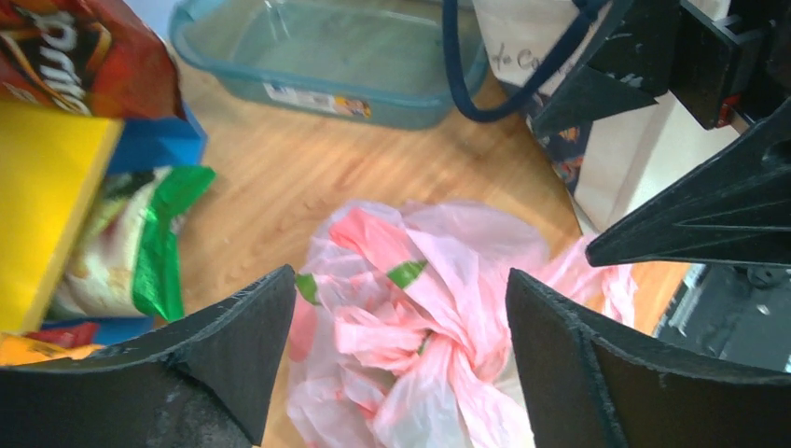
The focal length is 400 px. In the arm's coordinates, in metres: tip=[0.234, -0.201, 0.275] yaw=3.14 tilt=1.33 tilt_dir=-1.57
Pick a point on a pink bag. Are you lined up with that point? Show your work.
Pink bag: pixel (405, 380)
Going straight down, the gripper lands at: (399, 336)
Error right in the image ~ 0.004 m
Error up in the image ~ -0.026 m
Image right, in the arm's axes = (cos(yaw), sin(yaw)) = (cos(3.14), sin(3.14)) = (-1.000, 0.002)
Image up, in the arm's axes = (-sin(yaw), cos(yaw)) = (-0.002, -1.000)
Move = error right * image right + error up * image up = 0.004 * (-1.000, 0.002) + (-0.026) * (-0.002, -1.000) = (-0.004, 0.026) m
Target = tip + move = (0.234, -0.201) + (-0.004, 0.026) = (0.230, -0.175) m
Length of the move = sqrt((-0.004)**2 + 0.026**2) = 0.026 m
Lined up (within 0.02 m)? 0.026 >= 0.02, so no
